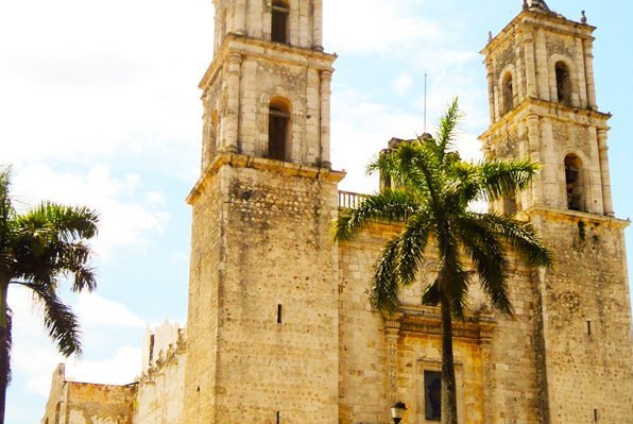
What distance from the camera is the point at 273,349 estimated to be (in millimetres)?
24185

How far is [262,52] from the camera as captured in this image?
1056 inches

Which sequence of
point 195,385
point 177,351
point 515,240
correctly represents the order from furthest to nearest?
point 177,351, point 195,385, point 515,240

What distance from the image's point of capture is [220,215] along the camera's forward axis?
24917 mm

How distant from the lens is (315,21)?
27981 millimetres

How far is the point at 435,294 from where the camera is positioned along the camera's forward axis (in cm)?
2093

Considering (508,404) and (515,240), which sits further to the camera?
(508,404)

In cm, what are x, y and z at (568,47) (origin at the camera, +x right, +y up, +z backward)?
(723, 472, -3067)

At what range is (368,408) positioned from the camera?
979 inches

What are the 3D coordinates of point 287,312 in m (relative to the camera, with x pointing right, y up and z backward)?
(-0.67, -2.33, -24.61)

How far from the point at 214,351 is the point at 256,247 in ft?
8.74

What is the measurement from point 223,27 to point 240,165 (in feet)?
17.3

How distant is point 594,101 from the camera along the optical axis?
3031 cm

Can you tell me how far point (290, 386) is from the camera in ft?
78.9

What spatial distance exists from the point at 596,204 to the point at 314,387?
32.8 ft

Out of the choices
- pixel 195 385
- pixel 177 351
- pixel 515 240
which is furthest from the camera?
pixel 177 351

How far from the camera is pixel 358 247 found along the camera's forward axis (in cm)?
2631

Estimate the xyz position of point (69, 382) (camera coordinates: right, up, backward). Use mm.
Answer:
(-8131, -5595, -35110)

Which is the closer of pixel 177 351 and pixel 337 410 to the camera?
pixel 337 410

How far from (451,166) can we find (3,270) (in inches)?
341

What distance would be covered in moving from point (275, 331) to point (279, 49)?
7.28 metres

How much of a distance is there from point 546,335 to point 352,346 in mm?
5293
